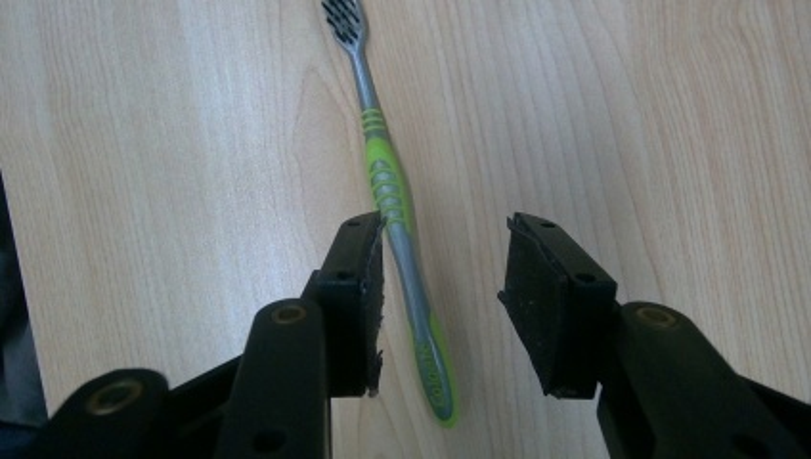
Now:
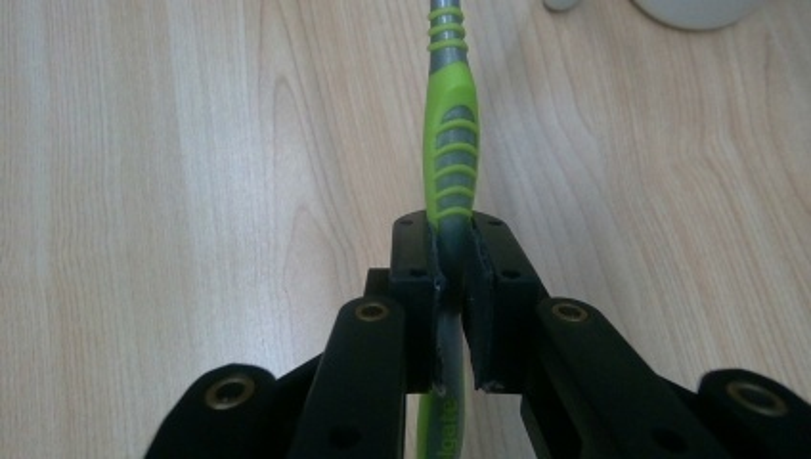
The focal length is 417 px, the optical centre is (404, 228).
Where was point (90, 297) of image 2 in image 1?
[98, 159]
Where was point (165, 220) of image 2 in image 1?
[167, 81]
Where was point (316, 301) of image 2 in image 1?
[327, 166]
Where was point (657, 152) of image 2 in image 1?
[686, 18]
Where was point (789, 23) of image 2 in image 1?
out of view
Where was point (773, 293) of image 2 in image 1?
[783, 169]
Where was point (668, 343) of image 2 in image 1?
[673, 215]
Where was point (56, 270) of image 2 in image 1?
[59, 131]
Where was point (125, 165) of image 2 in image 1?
[118, 19]
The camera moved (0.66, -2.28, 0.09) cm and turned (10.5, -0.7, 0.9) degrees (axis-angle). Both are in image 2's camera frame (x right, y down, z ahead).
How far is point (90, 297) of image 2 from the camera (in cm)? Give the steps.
Match in image 1: (98, 159)
Lens distortion: small
Without the rotation = (98, 159) rotated by (-10.5, 0.7, -0.9) degrees = (109, 241)
Disparity in y = 241 - 297 = -56 px
Pixels from centre = 241 - 228 = 13 px
Depth = (focal length * move down - pixels from centre * move ahead) / disparity = (417 * (-2.28) - 13 * 0.09) / (-56) = (-950.76 - 1.17) / (-56) = -951.93 / (-56) = 17.0 cm
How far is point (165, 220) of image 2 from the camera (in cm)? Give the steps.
Match in image 1: (167, 81)
Lens distortion: small
Without the rotation = (167, 81) rotated by (-10.5, 0.7, -0.9) degrees = (182, 167)
Disparity in y = 167 - 220 = -53 px
Pixels from centre = 167 - 228 = -61 px
Depth = (focal length * move down - pixels from centre * move ahead) / disparity = (417 * (-2.28) - (-61) * 0.09) / (-53) = (-950.76 - (-5.49)) / (-53) = -945.27 / (-53) = 17.8 cm
